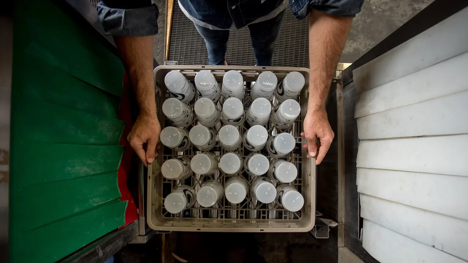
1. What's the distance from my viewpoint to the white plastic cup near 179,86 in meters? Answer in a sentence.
The white plastic cup near 179,86 sits 0.74 metres from the camera.
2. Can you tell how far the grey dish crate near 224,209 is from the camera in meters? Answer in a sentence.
The camera is separated from the grey dish crate near 224,209 by 0.79 metres.
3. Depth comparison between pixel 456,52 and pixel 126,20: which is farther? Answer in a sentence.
Between pixel 456,52 and pixel 126,20, the object deeper in the scene is pixel 126,20.
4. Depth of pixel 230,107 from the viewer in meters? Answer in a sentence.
In camera coordinates, pixel 230,107 has a depth of 0.75 metres.
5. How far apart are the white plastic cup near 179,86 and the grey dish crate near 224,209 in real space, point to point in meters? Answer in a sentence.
The straight-line distance between the white plastic cup near 179,86 and the grey dish crate near 224,209 is 0.40 metres.
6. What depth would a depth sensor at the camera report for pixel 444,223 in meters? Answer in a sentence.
The distance from the camera to pixel 444,223 is 0.52 metres.
